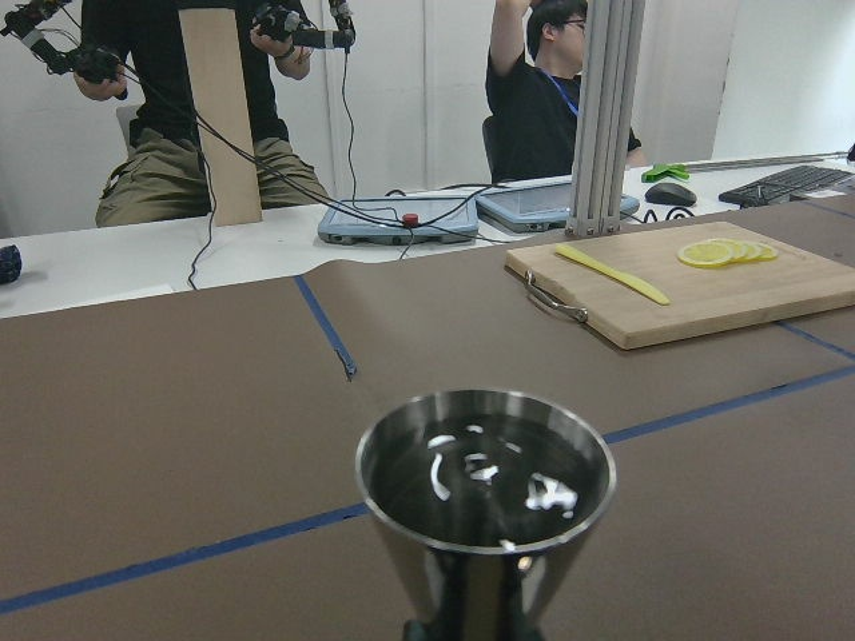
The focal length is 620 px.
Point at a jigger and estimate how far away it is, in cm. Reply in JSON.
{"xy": [485, 484], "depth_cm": 20.5}
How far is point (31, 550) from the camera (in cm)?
34.8
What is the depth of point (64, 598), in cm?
31.9
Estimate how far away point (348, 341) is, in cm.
57.1
